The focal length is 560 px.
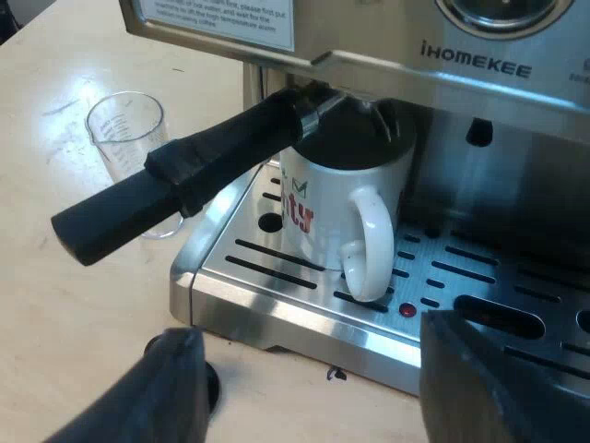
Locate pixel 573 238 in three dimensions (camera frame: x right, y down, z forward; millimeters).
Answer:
(184, 5, 386)

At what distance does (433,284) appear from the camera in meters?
0.376

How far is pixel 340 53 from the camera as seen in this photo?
220mm

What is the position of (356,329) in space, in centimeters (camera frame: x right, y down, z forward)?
(3.3, 6.1, 35.4)

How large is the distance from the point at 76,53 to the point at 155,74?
0.321 feet

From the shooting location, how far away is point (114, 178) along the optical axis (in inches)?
16.19

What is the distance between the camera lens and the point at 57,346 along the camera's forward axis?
0.403 meters

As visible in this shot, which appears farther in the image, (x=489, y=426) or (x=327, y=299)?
(x=327, y=299)

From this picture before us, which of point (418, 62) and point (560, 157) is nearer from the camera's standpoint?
point (418, 62)

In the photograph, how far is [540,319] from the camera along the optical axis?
0.356m

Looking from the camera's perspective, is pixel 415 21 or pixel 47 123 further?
pixel 47 123

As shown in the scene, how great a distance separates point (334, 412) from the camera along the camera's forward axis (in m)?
0.376

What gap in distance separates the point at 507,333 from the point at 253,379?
0.169 metres

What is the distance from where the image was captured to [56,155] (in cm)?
52.3

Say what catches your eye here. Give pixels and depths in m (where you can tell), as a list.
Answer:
- mug [318, 208]: 0.331 m
- holder [198, 175]: 0.241 m
- table [74, 332]: 0.410 m
- espresso machine [479, 69]: 0.205 m
- measuring glass [124, 138]

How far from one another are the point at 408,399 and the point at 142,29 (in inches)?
11.01

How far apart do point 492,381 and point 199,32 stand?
7.82 inches

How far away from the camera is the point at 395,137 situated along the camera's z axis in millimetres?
316
